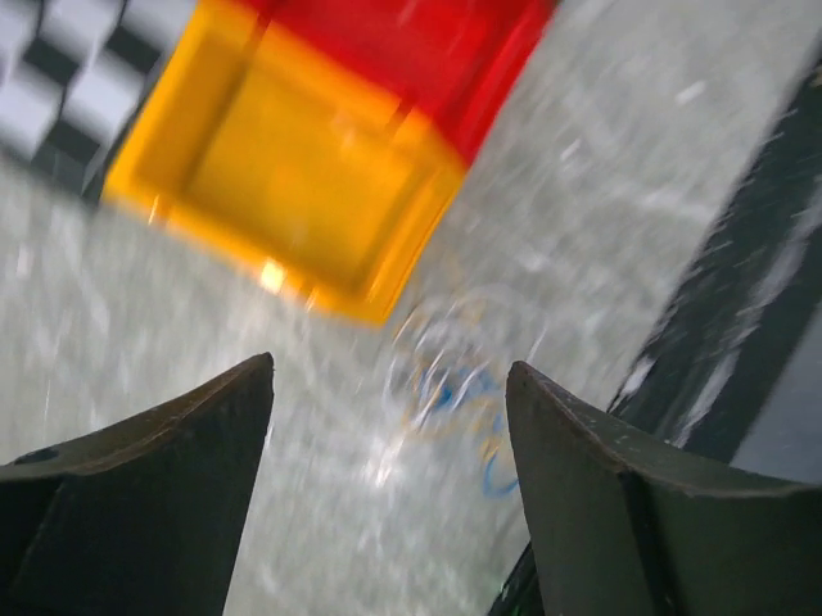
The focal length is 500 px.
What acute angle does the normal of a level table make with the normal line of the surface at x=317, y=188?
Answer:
roughly 1 degree
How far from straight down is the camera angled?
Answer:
roughly 9 degrees
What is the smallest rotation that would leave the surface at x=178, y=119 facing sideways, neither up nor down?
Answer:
roughly 0 degrees
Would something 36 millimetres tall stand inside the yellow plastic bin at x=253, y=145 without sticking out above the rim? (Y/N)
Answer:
Y
